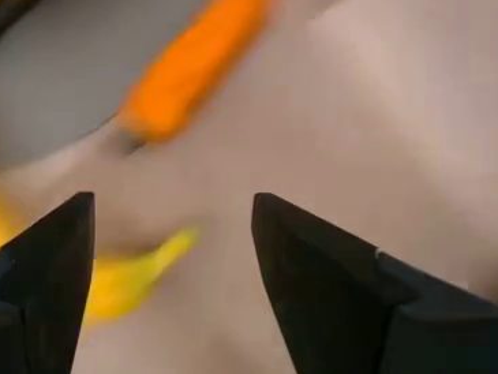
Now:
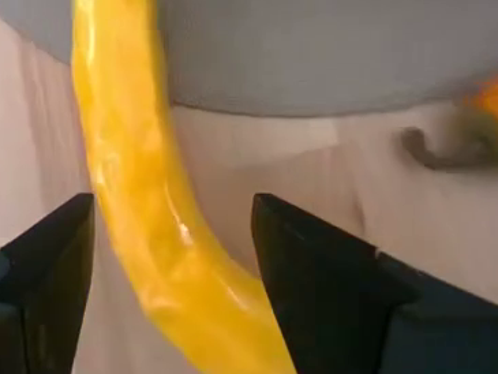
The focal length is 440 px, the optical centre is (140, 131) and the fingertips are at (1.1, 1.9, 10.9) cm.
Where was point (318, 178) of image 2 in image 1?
[82, 180]
